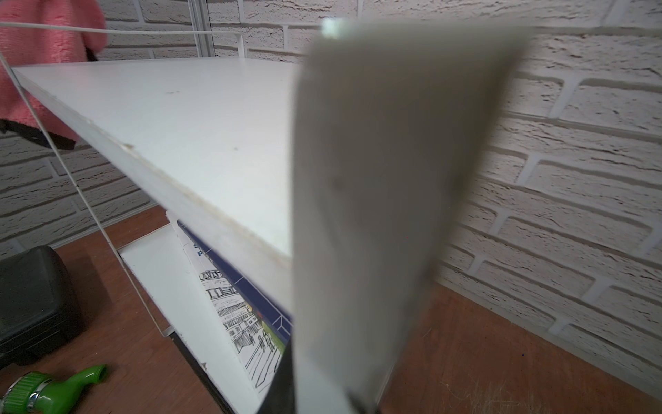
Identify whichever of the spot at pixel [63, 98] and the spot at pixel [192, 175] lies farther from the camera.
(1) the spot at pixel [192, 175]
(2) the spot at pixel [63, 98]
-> 2
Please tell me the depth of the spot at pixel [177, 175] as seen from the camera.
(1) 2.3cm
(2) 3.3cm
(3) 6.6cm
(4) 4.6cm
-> 3
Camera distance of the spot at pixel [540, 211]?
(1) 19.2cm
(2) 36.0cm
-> 2
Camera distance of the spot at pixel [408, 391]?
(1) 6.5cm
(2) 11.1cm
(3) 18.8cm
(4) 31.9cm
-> 4
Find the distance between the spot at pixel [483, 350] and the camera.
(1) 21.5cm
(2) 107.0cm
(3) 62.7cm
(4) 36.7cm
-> 4
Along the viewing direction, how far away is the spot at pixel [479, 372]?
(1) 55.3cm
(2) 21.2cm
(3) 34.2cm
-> 3
